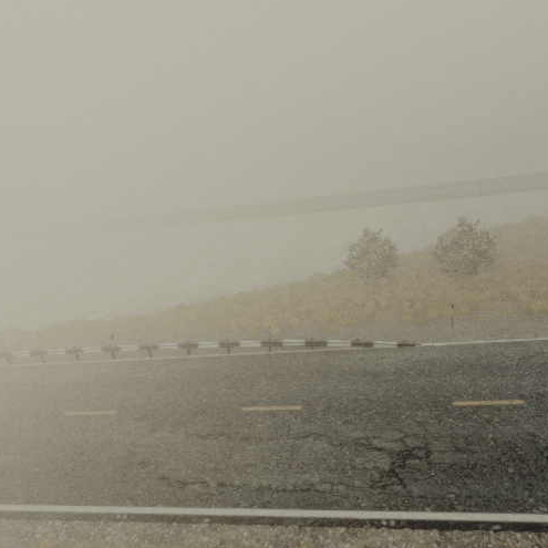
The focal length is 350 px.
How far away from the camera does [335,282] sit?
21917mm

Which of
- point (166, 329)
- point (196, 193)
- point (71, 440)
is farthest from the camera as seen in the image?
point (196, 193)

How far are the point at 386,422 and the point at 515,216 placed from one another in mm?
27474

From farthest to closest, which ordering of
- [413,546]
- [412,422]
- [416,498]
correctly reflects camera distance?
[412,422] > [416,498] > [413,546]

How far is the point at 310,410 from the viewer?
12.9m

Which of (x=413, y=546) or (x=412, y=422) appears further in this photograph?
(x=412, y=422)

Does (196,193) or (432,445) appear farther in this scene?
(196,193)

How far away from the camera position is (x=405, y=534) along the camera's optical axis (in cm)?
897

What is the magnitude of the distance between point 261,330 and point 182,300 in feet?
27.5

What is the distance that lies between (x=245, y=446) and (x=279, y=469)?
148 cm

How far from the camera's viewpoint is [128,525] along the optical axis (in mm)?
10430

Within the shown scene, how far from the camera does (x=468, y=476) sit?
32.1 ft

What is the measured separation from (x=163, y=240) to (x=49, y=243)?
773 inches

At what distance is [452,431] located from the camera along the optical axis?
1109 cm

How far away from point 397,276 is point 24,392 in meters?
20.5

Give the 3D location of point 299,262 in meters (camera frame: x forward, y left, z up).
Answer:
(28.38, -2.10, 0.97)

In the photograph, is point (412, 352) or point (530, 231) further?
point (530, 231)
